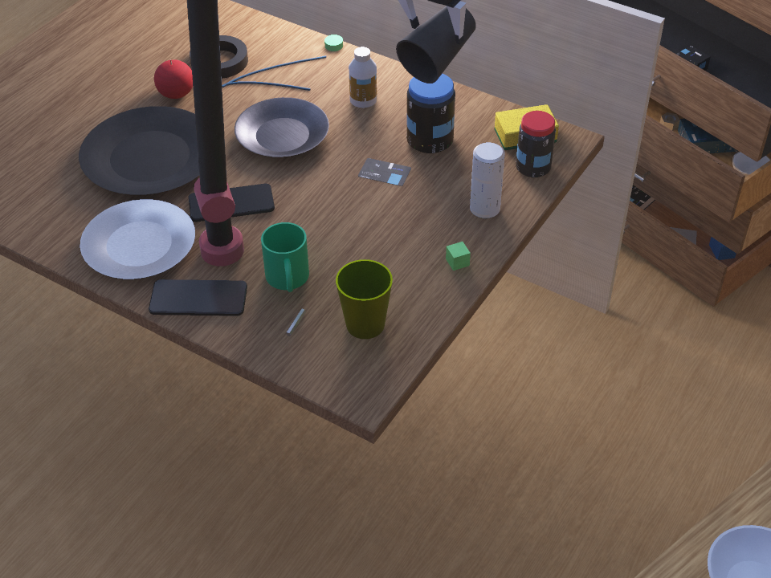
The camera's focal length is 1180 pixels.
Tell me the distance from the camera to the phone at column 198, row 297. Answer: 6.3 feet.
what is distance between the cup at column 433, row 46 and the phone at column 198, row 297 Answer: 1.8 feet.
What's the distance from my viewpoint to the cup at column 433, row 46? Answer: 5.8 feet.
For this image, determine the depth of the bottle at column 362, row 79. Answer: 7.3 feet.
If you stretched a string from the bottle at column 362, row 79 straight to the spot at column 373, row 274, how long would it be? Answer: 1.7 feet.
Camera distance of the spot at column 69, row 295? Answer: 9.4 feet.
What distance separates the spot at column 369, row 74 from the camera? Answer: 7.3 feet.
